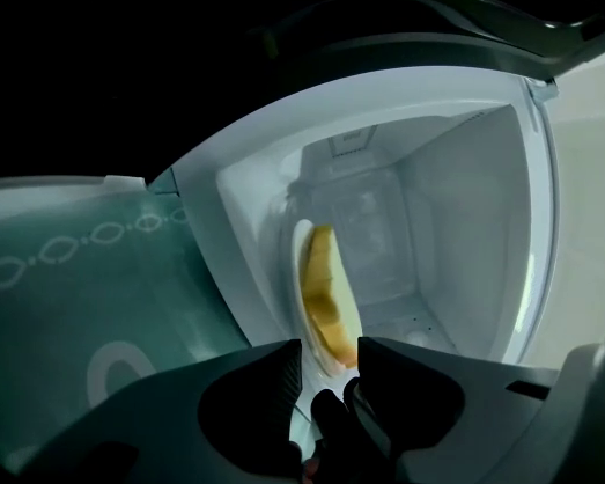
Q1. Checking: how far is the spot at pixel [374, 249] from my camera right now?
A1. Roughly 13.4 in

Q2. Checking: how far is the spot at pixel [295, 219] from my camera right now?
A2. Roughly 7.2 in

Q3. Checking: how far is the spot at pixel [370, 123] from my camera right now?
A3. Roughly 2.9 in

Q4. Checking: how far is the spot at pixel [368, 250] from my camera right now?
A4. Roughly 13.5 in

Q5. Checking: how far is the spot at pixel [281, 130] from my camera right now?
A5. Roughly 2.9 in

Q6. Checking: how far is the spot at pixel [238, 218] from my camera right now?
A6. Roughly 4.0 in

